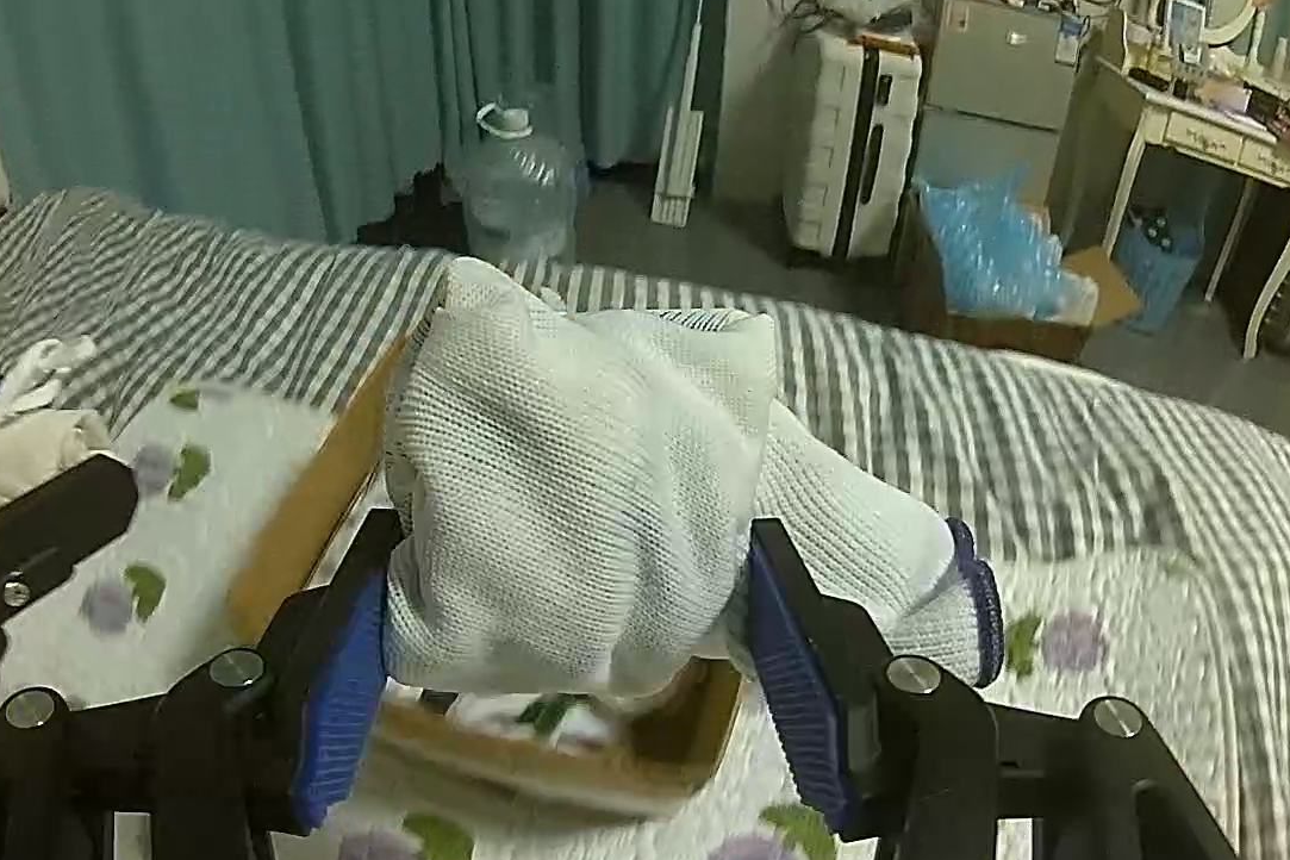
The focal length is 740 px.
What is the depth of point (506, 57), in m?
2.21
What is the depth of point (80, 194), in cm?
80.2
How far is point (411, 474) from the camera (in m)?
0.10
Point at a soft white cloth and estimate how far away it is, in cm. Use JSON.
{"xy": [579, 477], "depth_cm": 9.7}
